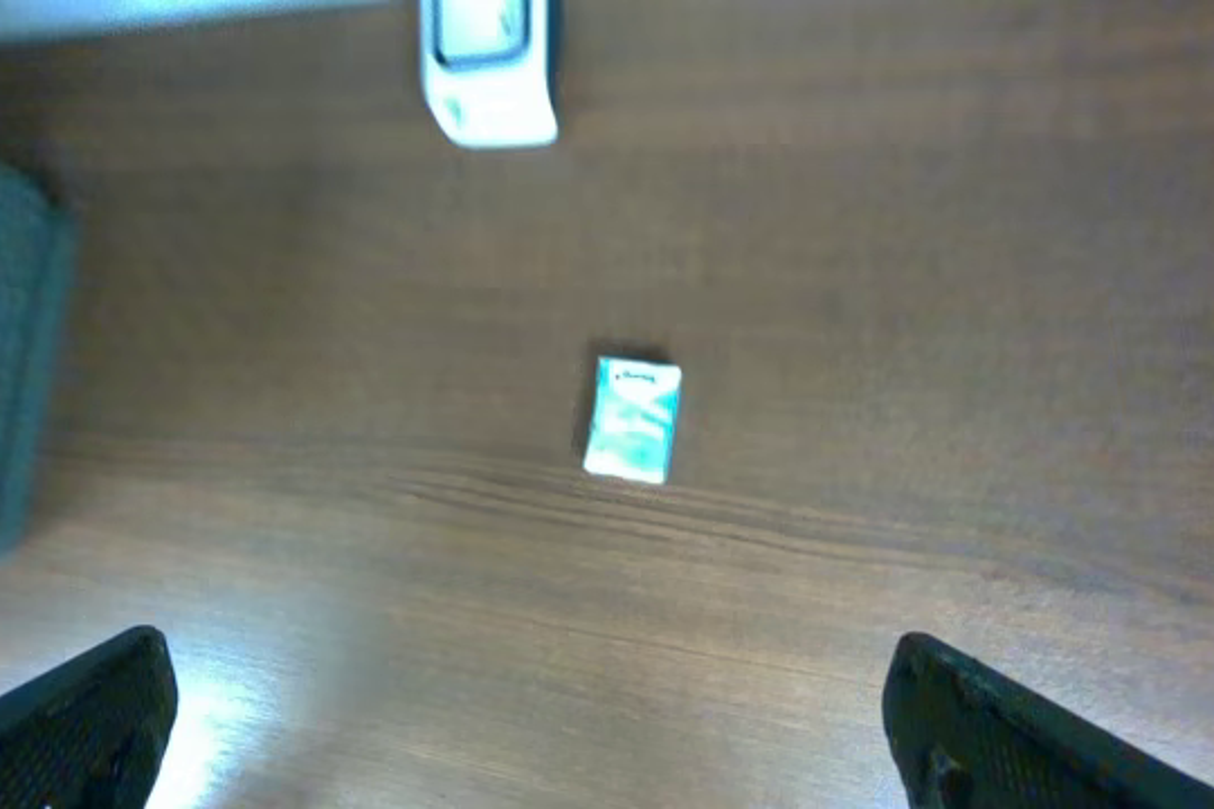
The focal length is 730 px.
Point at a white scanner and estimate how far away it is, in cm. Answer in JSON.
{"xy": [484, 70], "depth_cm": 50.2}
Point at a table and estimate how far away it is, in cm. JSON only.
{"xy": [983, 270], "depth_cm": 45.0}
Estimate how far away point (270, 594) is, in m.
0.554
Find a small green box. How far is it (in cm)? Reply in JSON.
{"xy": [635, 421], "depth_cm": 46.8}
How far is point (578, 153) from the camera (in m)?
0.541
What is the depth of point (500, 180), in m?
0.556
